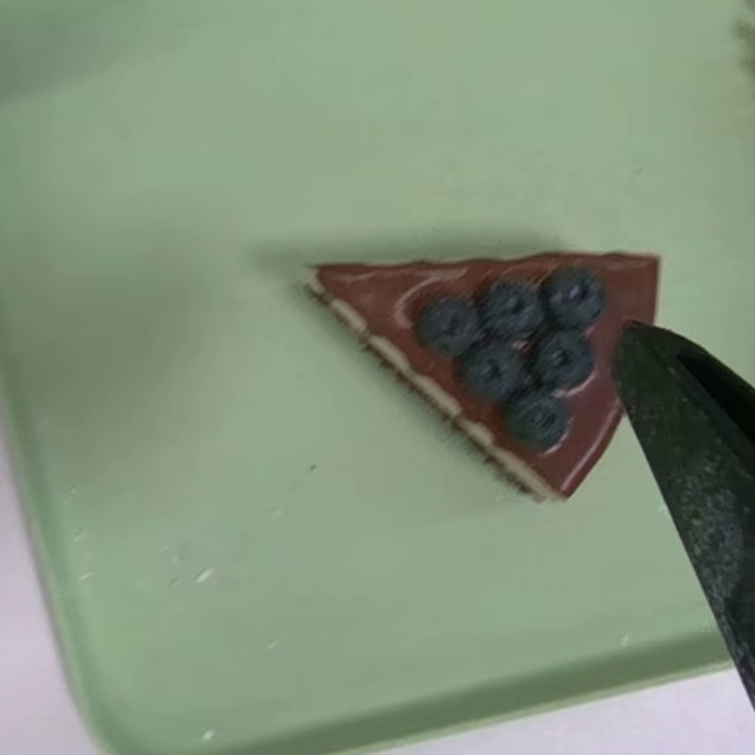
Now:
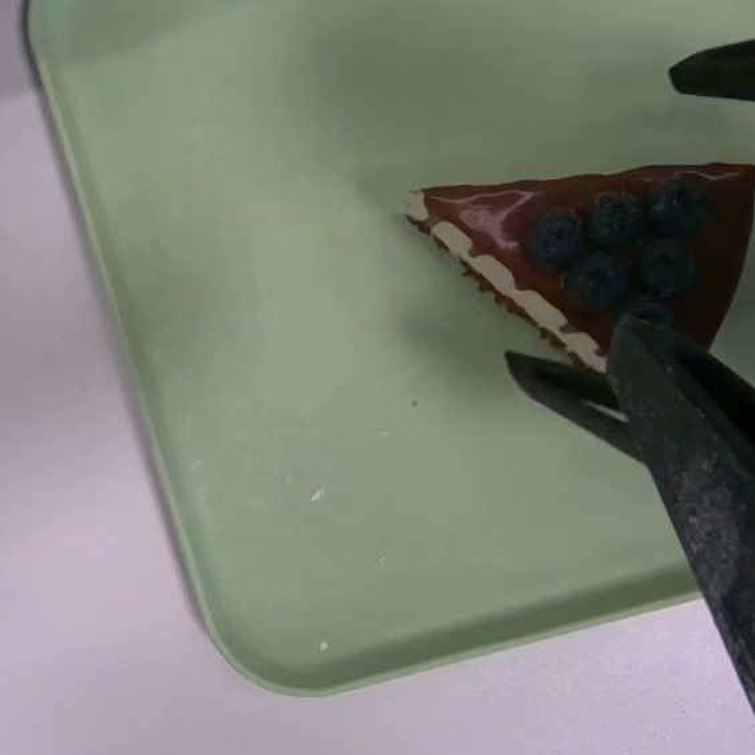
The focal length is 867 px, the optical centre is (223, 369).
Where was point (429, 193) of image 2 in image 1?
[322, 269]
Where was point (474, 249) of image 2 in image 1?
[368, 329]
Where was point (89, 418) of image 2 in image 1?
out of view
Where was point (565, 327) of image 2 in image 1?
[462, 415]
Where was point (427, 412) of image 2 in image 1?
[322, 494]
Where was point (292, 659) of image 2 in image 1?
[172, 751]
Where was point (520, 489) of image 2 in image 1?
[416, 577]
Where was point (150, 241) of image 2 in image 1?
[38, 301]
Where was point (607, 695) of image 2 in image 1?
out of view
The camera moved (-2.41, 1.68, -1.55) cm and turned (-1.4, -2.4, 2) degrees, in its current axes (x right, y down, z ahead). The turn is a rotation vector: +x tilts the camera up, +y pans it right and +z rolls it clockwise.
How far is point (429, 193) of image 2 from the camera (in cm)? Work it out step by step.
In image 1: (322, 269)
Lens distortion: small
Without the rotation = (322, 269) rotated by (1.4, 2.4, -2) degrees = (355, 243)
Disparity in x = 355 − 429 = -74 px
Pixels from centre = 355 − 223 = 132 px
Depth = (focal length × move right − pixels from centre × move ahead) ÷ disparity = (867 × (-2.41) − 132 × (-1.55)) ÷ (-74) = (-2089.47 − (-204.6)) ÷ (-74) = -1884.87 ÷ (-74) = 25.5 cm
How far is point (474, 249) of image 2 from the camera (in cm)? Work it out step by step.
In image 1: (368, 329)
Lens distortion: small
Without the rotation = (368, 329) rotated by (1.4, 2.4, -2) degrees = (404, 302)
Disparity in x = 404 − 474 = -70 px
Pixels from centre = 404 − 223 = 181 px
Depth = (focal length × move right − pixels from centre × move ahead) ÷ disparity = (867 × (-2.41) − 181 × (-1.55)) ÷ (-70) = (-2089.47 − (-280.55)) ÷ (-70) = -1808.92 ÷ (-70) = 25.8 cm
